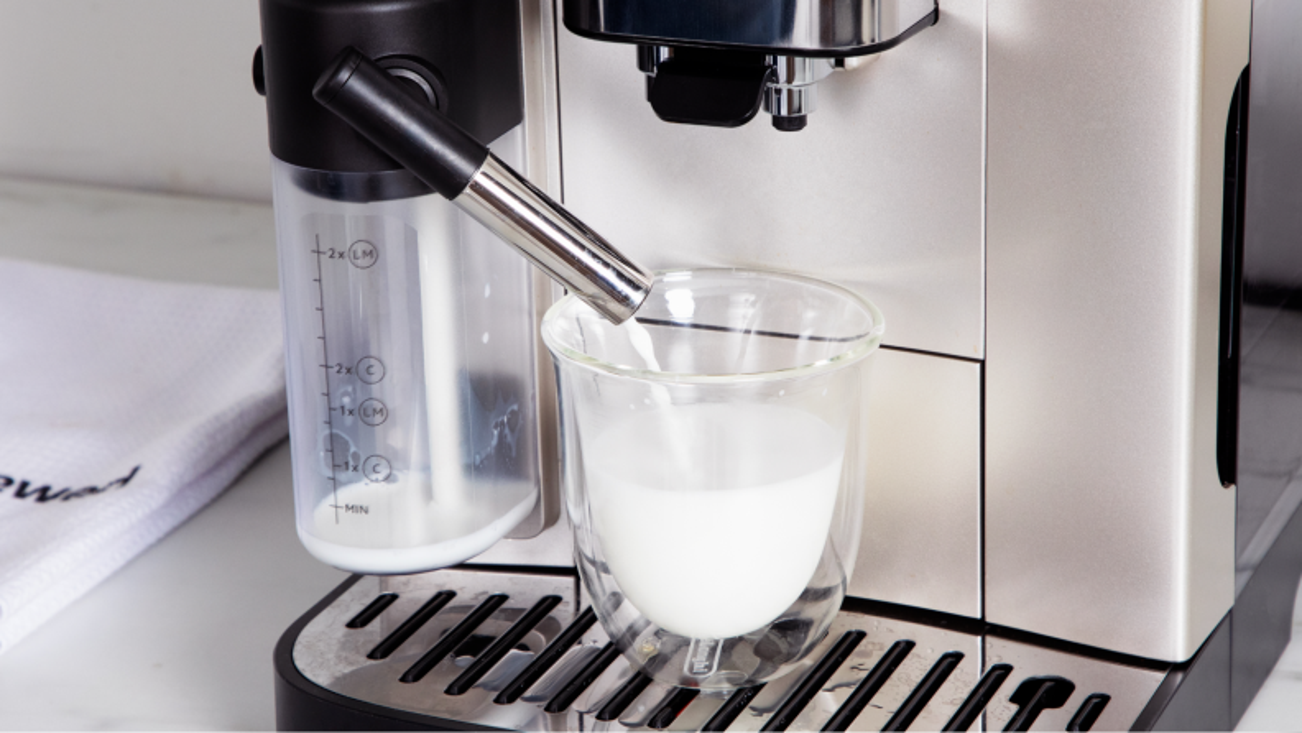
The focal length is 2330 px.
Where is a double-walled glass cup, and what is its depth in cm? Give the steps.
Pixel: (717, 467)
Edge pixels: (707, 687), (724, 270)
Size in the image = sqrt((724 - 707)**2 + (687 - 270)**2) = 417 px
Actual size ~ 10.7 cm
Depth = focal length * actual size / size in the image = 2330 * 10.7 / 417 = 59.8 cm
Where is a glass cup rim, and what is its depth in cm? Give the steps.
Pixel: (691, 377)
Edge pixels: (546, 344), (885, 327)
Size in the image = sqrt((885 - 546)**2 + (344 - 327)**2) = 339 px
Actual size ~ 8.6 cm
Depth = focal length * actual size / size in the image = 2330 * 8.6 / 339 = 59.1 cm
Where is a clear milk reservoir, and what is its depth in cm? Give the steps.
Pixel: (405, 370)
Edge pixels: (375, 173), (431, 567)
Size in the image = sqrt((431 - 375)**2 + (567 - 173)**2) = 398 px
Actual size ~ 10.7 cm
Depth = focal length * actual size / size in the image = 2330 * 10.7 / 398 = 62.6 cm
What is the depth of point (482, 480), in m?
0.645
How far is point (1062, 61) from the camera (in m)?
0.582
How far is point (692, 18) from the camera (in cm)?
56.3
